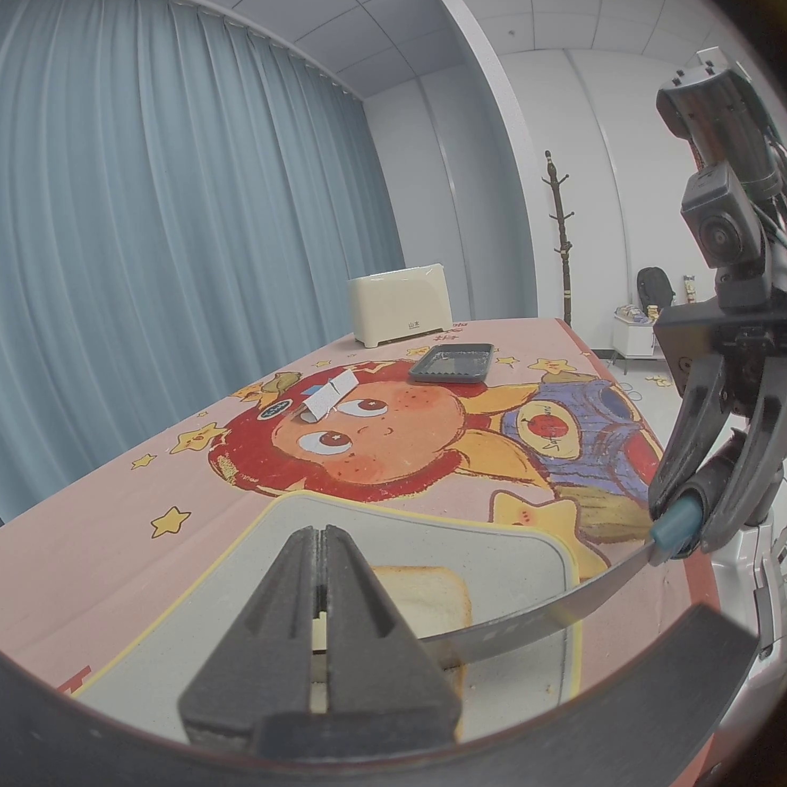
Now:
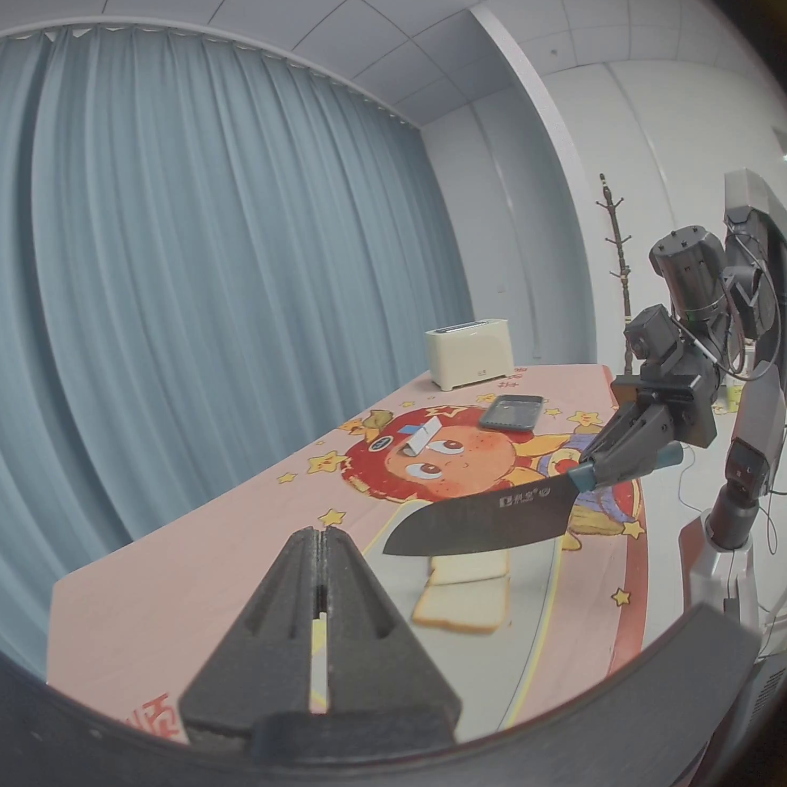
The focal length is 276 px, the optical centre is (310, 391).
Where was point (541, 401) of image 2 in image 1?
[490, 350]
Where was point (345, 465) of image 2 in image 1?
[219, 440]
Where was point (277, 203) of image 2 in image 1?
[191, 153]
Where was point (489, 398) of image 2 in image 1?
[422, 351]
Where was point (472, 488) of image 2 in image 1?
[398, 468]
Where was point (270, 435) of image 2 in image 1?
[175, 414]
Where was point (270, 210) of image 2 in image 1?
[182, 159]
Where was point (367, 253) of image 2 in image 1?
[294, 214]
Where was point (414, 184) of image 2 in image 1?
[352, 152]
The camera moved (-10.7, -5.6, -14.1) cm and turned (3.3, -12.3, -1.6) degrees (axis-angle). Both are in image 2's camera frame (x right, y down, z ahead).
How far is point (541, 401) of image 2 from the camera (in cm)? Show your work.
Same point in image 1: (490, 350)
Lens distortion: too large to triangulate
Depth ≈ 46.6 cm
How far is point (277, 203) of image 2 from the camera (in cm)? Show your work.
Same point in image 1: (191, 153)
Lens distortion: too large to triangulate
Depth ≈ 111.6 cm
